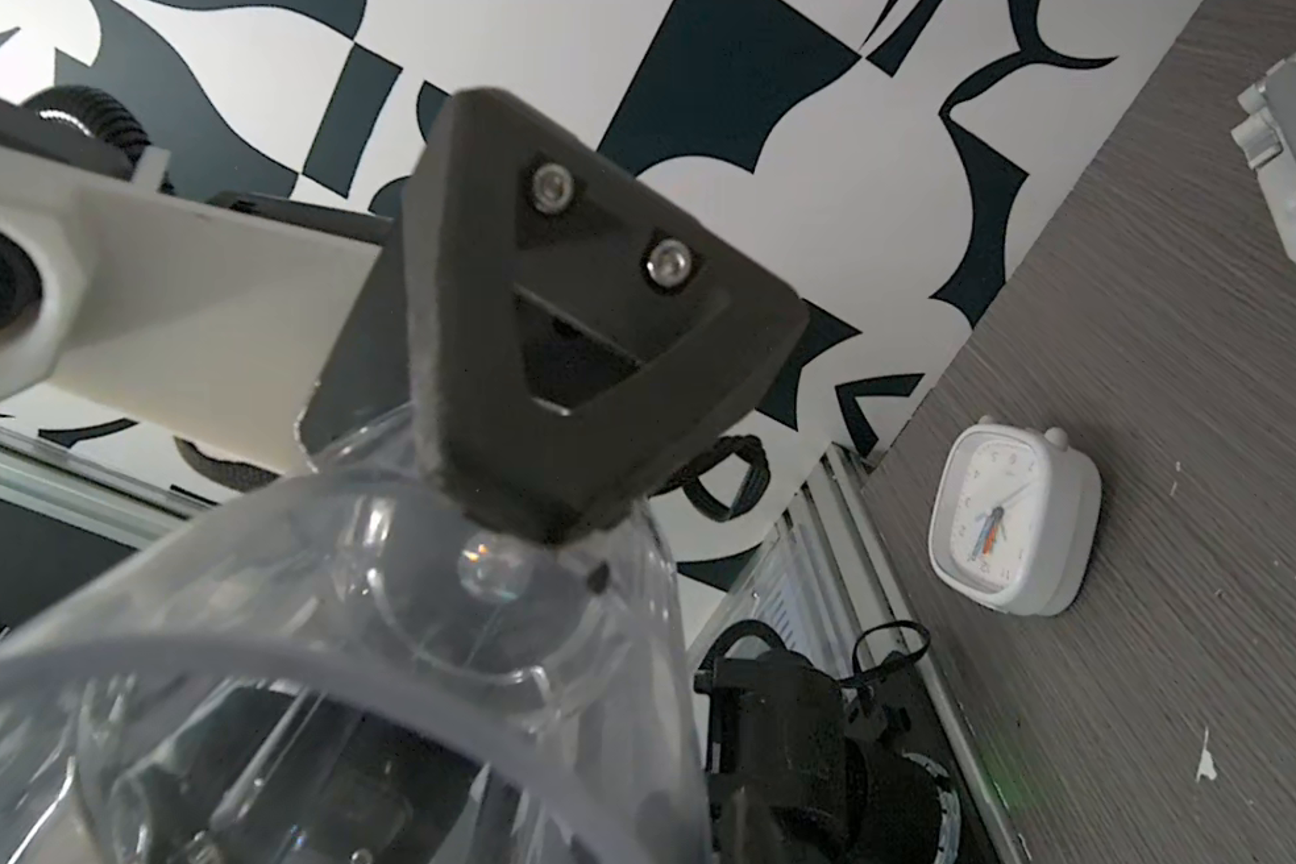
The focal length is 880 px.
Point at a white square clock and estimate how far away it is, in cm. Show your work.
Pixel: (1013, 509)
Edge pixels: (934, 502), (1094, 531)
Size in the image = √((1094 − 934)² + (531 − 502)²) = 163 px
Actual size ≈ 9.4 cm
Depth = focal length × actual size ÷ size in the image = 880 × 9.4 ÷ 163 = 50.7 cm
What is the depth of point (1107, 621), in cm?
44.5
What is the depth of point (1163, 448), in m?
0.457
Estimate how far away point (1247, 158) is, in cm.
46.3
